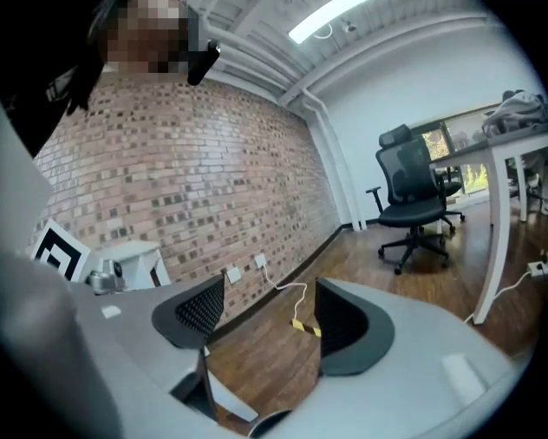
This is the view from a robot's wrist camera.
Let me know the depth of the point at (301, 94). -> about 1.485 m
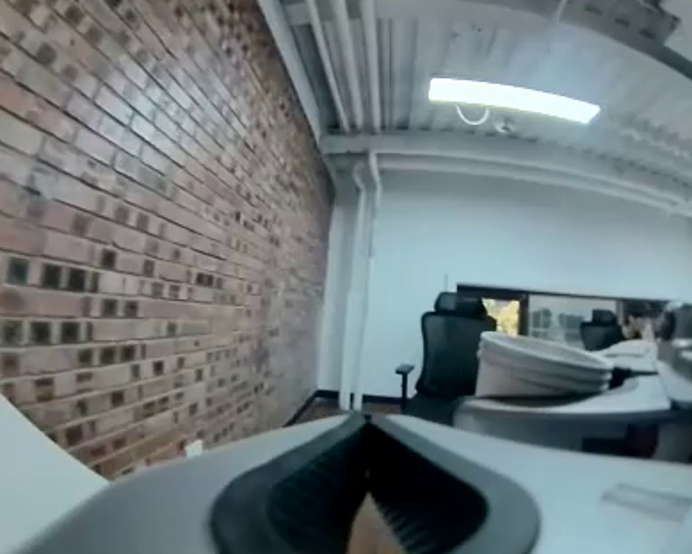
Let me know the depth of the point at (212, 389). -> about 0.938 m
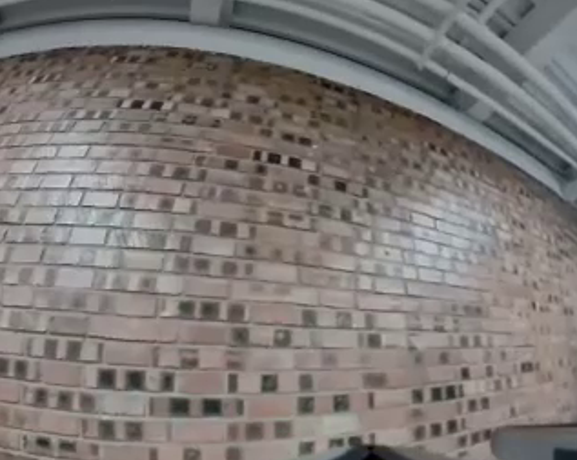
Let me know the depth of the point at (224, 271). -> about 0.713 m
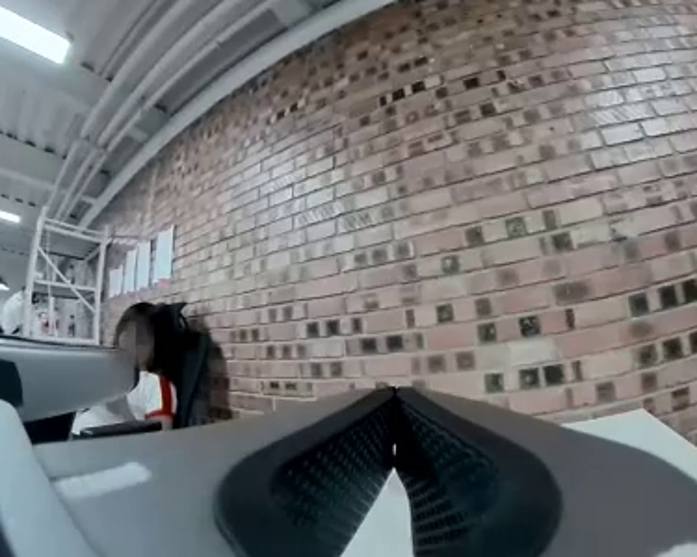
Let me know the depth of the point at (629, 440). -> about 0.296 m
